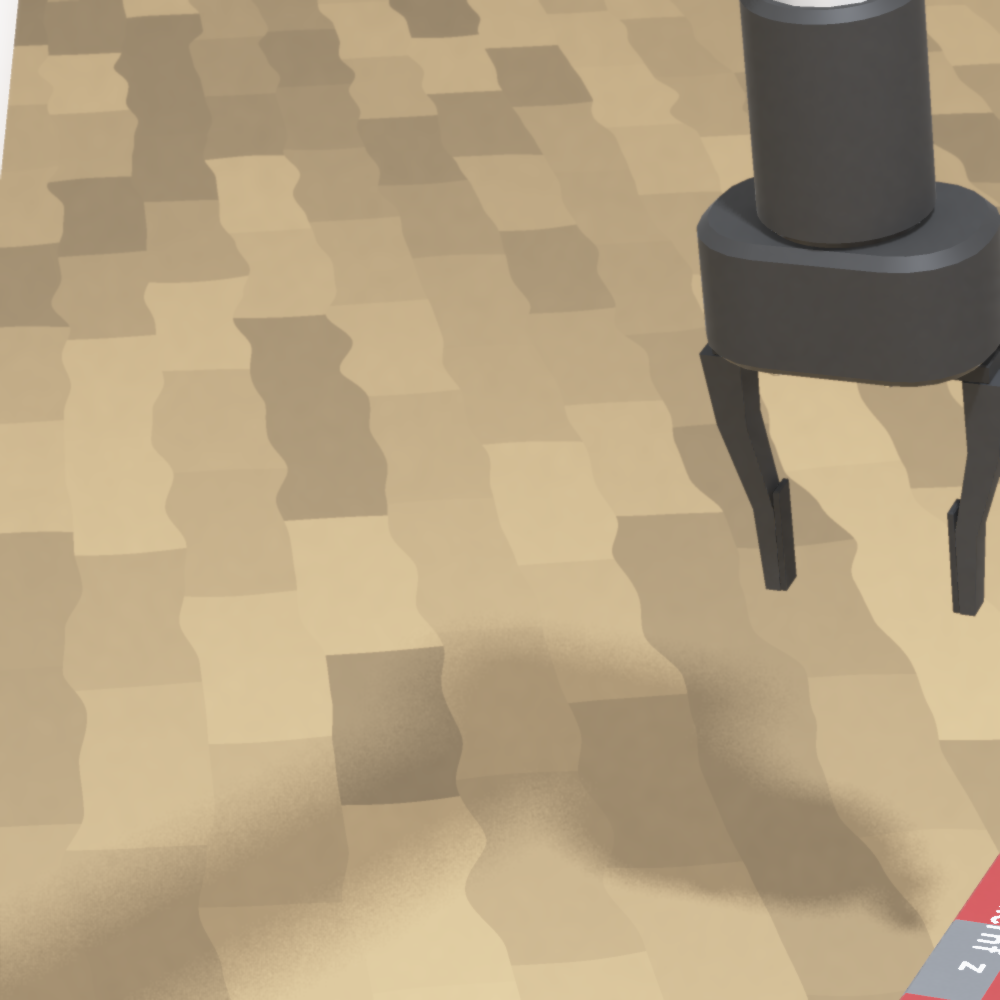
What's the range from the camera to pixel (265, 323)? 2.01 m.
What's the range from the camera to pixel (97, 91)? 2.47 m.
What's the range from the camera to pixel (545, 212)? 2.19 m.
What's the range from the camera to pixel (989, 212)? 1.18 m.
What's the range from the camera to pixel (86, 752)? 1.51 m.
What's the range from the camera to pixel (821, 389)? 1.90 m.
